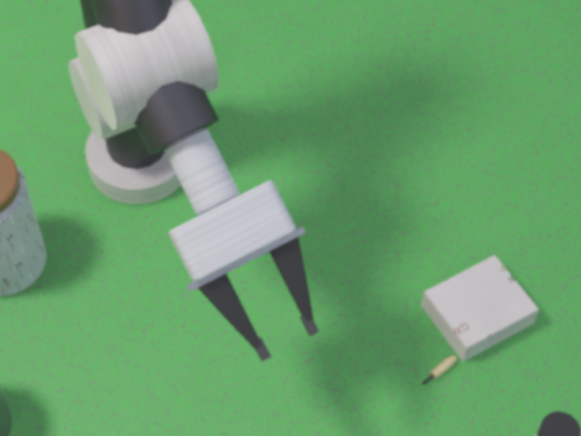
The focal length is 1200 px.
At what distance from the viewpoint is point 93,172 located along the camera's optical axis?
1.285 metres

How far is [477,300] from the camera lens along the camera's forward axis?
1.200 metres

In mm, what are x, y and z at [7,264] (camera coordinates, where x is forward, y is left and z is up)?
(1181, 281, -46)

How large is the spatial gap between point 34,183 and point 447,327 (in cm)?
47.5

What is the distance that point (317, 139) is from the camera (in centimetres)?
135.0

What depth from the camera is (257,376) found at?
1182 mm

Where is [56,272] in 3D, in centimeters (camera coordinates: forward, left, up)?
(124.8, 24.4, -5.7)

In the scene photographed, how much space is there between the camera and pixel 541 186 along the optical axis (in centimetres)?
131.6

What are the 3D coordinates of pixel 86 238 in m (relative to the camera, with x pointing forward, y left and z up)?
(1.272, 0.217, -0.022)

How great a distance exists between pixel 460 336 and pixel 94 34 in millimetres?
467

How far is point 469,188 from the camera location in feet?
4.307

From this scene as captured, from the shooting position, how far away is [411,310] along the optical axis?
1227 mm

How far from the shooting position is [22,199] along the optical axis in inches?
44.94

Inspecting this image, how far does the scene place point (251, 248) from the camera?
3.249 feet
